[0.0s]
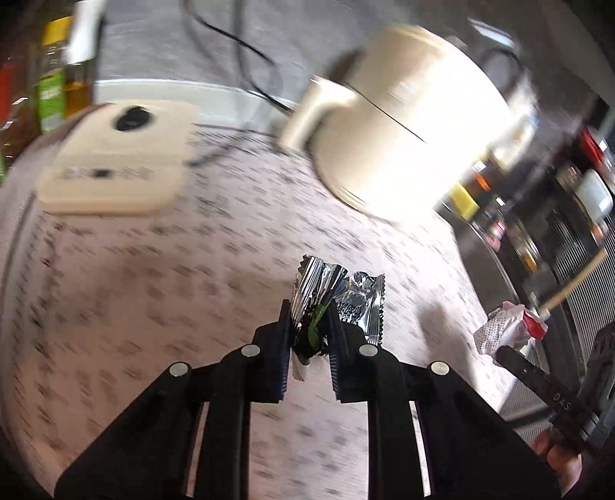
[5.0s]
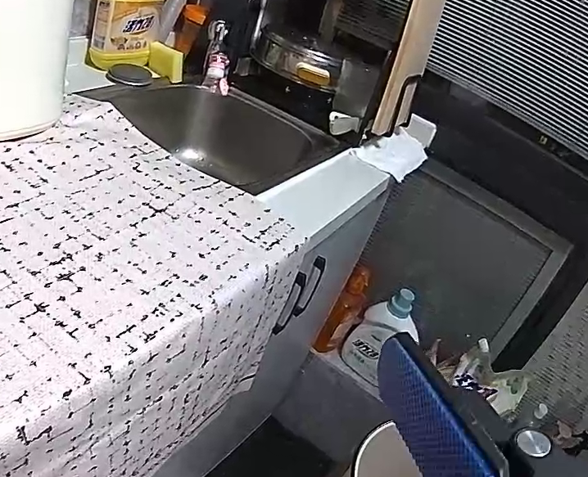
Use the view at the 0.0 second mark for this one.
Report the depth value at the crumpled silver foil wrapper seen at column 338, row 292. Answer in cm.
About 12 centimeters from the camera.

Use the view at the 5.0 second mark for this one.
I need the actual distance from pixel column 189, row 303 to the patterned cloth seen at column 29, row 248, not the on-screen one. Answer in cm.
Just about 17 centimeters.

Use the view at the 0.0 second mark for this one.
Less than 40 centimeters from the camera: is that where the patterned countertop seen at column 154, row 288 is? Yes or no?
yes

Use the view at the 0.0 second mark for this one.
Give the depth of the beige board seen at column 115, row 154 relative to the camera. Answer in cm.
It's roughly 17 centimeters from the lens.

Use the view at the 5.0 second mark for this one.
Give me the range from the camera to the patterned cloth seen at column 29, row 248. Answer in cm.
Roughly 44 centimeters from the viewpoint.

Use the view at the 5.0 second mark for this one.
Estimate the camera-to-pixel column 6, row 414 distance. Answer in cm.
It's 30 centimeters away.

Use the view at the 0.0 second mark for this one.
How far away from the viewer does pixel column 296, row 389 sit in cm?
Estimated at 15 centimeters.

